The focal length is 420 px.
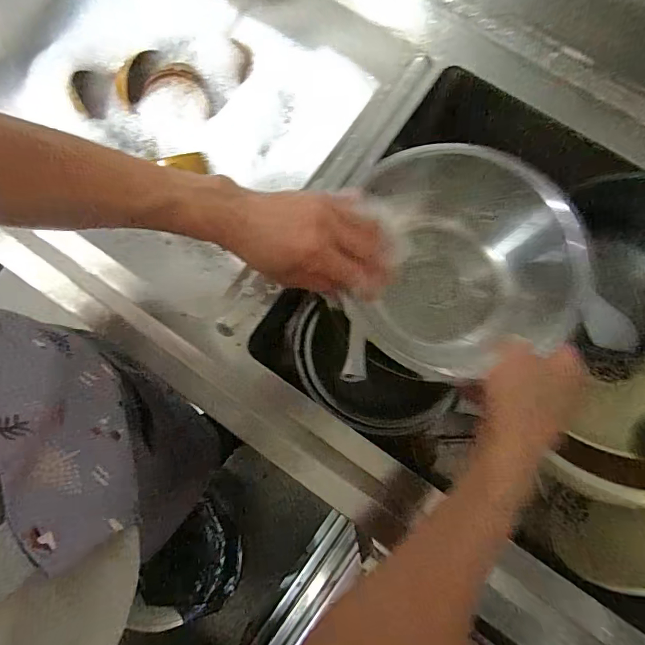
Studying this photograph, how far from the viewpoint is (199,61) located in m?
0.652

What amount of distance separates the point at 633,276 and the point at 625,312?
0.156 feet

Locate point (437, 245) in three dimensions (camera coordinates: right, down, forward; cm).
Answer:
(12.5, -8.3, 45.3)

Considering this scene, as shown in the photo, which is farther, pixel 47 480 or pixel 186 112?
pixel 186 112

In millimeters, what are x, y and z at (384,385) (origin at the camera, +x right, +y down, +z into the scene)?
(76, 77, 516)

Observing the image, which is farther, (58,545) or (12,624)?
(58,545)

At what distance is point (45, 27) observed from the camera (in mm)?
635

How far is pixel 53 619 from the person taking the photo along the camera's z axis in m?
0.198

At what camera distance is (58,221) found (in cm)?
33.4

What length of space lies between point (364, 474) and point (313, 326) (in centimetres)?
19.7

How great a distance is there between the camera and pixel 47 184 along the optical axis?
0.312 meters

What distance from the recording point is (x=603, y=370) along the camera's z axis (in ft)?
1.665

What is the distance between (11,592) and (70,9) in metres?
0.784

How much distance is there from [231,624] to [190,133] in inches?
23.66

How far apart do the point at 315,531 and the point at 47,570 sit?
0.729 ft

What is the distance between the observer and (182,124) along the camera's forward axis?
61.4 cm

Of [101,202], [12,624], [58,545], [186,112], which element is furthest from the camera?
[186,112]

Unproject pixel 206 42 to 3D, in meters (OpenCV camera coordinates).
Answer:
(-0.181, -0.437, 0.654)

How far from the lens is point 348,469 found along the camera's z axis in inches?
15.90

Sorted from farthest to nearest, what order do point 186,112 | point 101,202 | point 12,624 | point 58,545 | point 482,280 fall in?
point 186,112
point 482,280
point 101,202
point 58,545
point 12,624

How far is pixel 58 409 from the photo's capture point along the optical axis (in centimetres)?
30.1

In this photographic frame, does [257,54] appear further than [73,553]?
Yes

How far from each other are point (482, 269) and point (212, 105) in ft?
1.508
